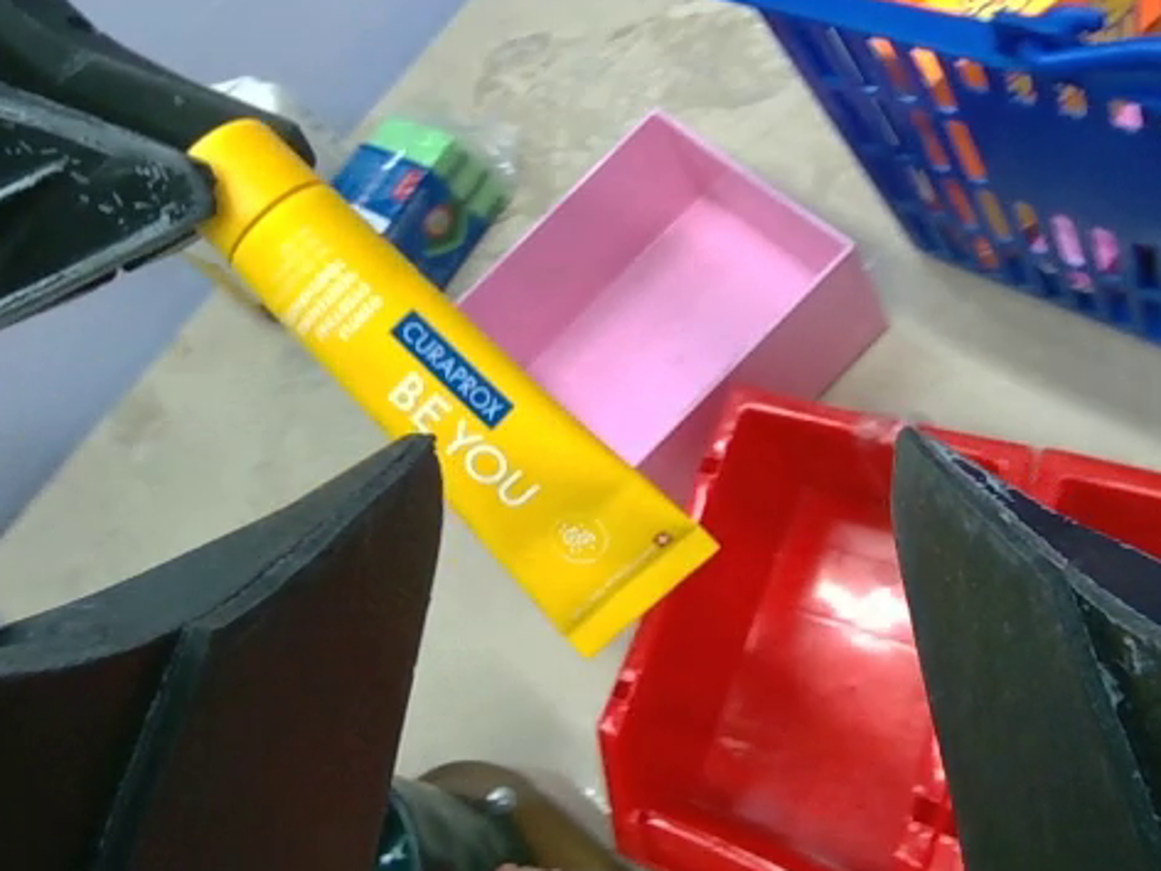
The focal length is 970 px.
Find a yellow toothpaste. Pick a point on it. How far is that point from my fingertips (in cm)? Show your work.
Where the fingertips would meet: pixel (664, 454), depth ≈ 14.9 cm
Yellow toothpaste: pixel (596, 544), depth ≈ 22.5 cm
Ahead = object depth - fingertip depth = 22.5 - 14.9 = 7.6 cm
Right of the fingertips ≈ -1.7 cm
Down from the fingertips ≈ 3.0 cm
Distance = √(ahead² + right² + down²) = √(7.6² + (-1.7)² + 3.0²) = 8.3 cm
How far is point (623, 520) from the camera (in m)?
0.225
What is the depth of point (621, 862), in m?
0.387
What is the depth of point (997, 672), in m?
0.099
